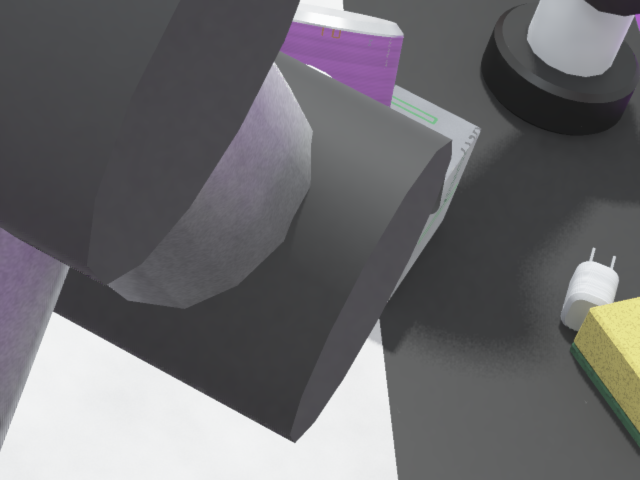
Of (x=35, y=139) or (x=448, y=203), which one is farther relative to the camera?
(x=448, y=203)

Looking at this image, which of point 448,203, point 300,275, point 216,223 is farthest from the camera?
point 448,203

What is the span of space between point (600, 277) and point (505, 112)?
6.88 inches

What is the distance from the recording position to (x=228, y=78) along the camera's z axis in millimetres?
469

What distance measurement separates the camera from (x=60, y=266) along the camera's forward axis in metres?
0.484

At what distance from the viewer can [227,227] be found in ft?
1.863

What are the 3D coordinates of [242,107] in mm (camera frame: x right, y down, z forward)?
(-19, -32, 497)

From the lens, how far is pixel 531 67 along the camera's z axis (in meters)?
1.282

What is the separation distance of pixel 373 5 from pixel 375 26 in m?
0.460

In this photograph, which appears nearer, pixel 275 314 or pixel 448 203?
pixel 275 314

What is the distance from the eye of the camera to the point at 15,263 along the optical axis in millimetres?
464

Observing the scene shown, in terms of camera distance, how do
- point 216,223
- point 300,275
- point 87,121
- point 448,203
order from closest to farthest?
1. point 87,121
2. point 216,223
3. point 300,275
4. point 448,203

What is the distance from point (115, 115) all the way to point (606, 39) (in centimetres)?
90.1

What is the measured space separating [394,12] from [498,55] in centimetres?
8.8

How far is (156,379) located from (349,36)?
257 millimetres

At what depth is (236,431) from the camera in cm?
104.8

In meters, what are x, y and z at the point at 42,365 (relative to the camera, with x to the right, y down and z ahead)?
(-0.141, 0.064, 1.045)

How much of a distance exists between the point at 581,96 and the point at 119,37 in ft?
2.954

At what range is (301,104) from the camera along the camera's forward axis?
627 millimetres

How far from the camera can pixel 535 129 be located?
1297 millimetres

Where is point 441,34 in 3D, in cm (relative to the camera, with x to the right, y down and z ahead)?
(7.9, -13.4, 134.3)

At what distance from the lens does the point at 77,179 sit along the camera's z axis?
41.2 centimetres
